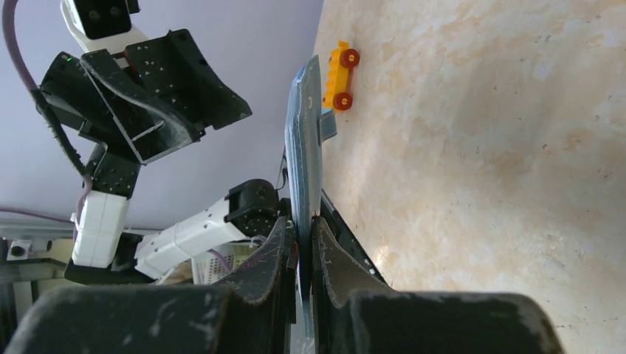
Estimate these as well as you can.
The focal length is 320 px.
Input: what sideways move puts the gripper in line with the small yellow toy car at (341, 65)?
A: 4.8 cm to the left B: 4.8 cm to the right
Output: B
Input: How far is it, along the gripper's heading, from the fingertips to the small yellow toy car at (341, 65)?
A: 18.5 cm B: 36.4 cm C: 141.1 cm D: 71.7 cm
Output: B
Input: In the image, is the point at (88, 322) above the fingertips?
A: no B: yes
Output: A
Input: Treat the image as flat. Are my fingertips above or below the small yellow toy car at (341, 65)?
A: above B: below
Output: B
